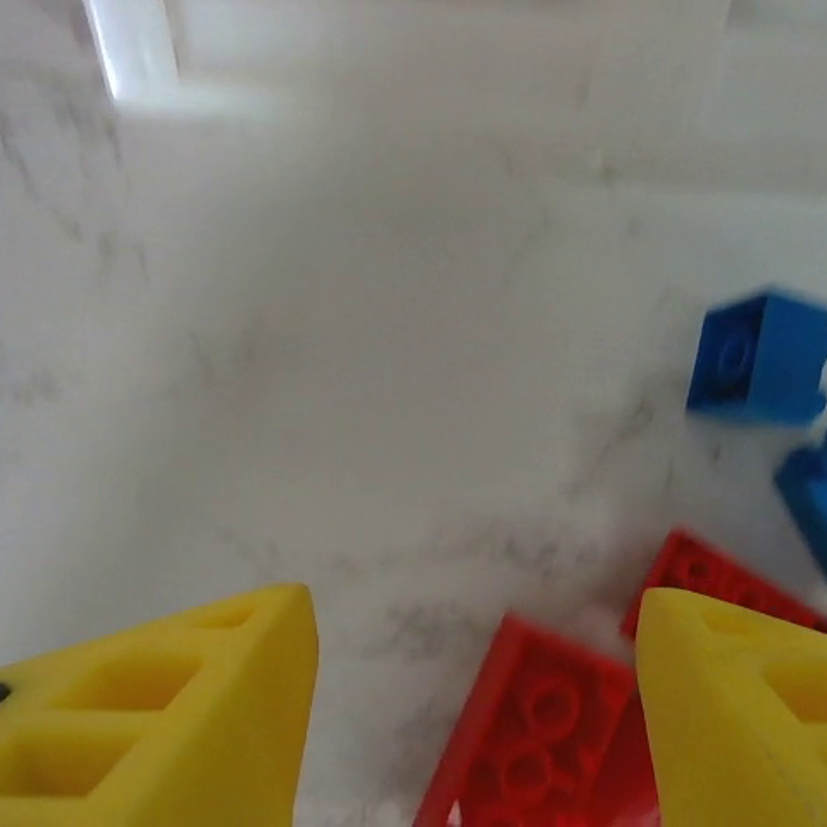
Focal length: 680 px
(1) Lateral offset, tool tip to the blue brick at pixel (767, 345) (inches)?
Solution: 2.8 inches to the right.
